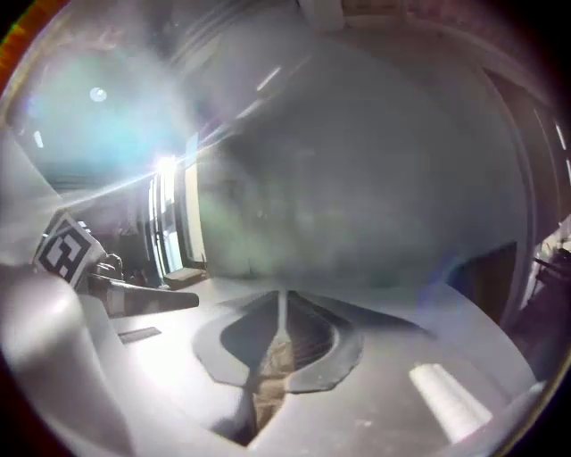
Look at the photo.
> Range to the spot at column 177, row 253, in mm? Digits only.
1591
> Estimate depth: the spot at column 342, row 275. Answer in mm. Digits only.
541
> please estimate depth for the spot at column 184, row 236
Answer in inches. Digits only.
59.3
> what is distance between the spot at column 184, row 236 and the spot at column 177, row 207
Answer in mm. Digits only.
402
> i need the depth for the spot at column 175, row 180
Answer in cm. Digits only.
148.4
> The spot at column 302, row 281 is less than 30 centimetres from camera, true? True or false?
False.
